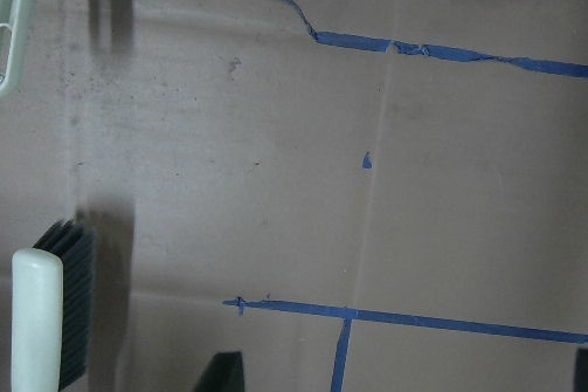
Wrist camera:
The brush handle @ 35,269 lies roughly 0.369 metres from the fingertips.
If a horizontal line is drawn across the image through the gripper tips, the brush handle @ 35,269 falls above it.
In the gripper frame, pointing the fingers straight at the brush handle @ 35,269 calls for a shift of 0.266 metres to the left and 0.049 metres down.
